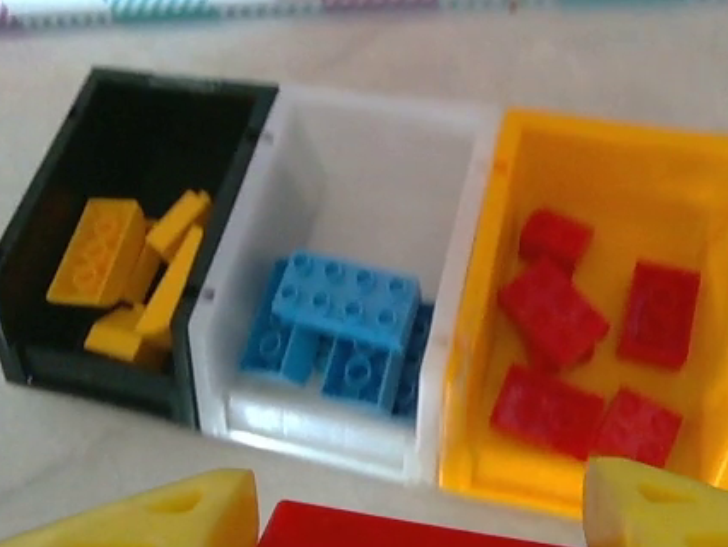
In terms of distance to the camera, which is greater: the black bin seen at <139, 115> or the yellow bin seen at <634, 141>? The black bin
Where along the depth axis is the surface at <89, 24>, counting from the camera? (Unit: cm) About 54.1 cm
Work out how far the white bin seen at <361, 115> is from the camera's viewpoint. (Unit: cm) About 35.3 cm
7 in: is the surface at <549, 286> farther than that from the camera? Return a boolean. True
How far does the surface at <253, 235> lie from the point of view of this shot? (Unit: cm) About 34.2 cm
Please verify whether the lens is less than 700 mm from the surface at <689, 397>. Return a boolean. True
